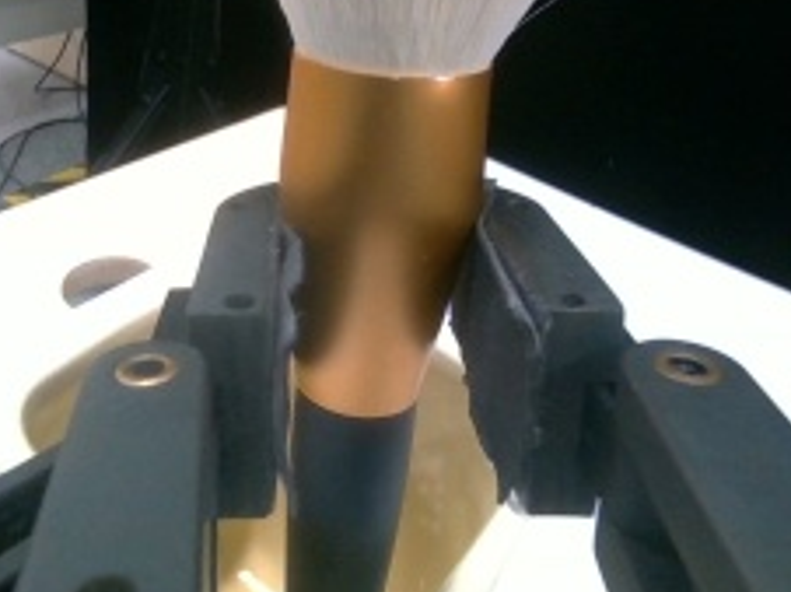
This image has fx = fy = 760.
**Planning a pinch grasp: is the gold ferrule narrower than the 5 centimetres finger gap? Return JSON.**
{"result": true}

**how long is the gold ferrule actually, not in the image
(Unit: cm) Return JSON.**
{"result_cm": 4.1}

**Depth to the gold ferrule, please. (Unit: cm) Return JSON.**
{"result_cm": 8.3}

